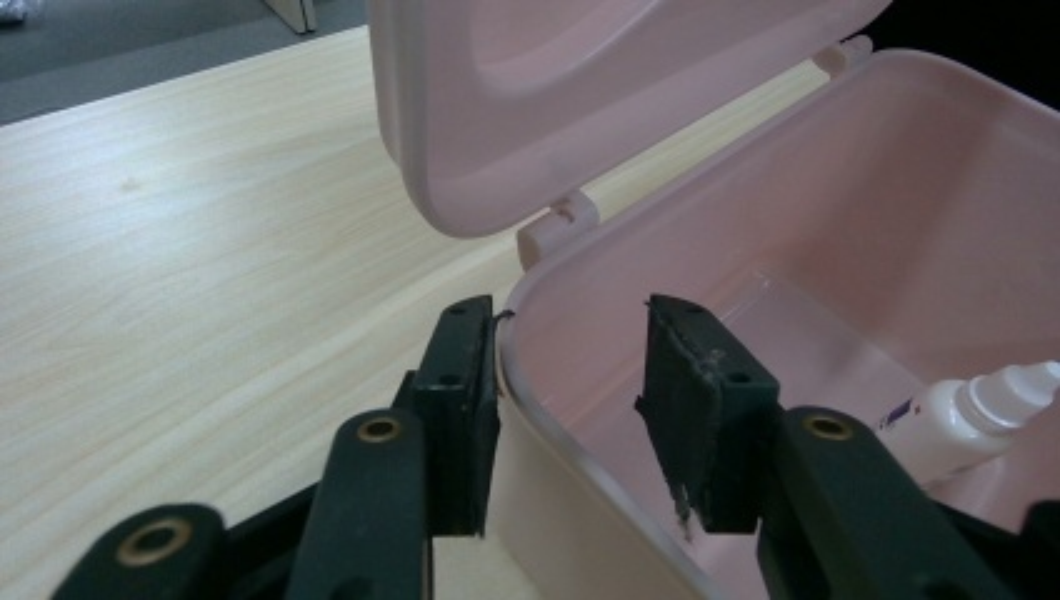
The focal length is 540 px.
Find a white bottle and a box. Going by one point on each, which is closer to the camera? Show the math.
White bottle: pixel (948, 431), depth ≈ 19.7 cm
Box: pixel (856, 233), depth ≈ 25.5 cm
Compare the depths: 19.7 < 25.5
Closer to the camera: white bottle
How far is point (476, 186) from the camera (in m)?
0.10
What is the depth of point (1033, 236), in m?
0.20
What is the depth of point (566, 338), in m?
0.16
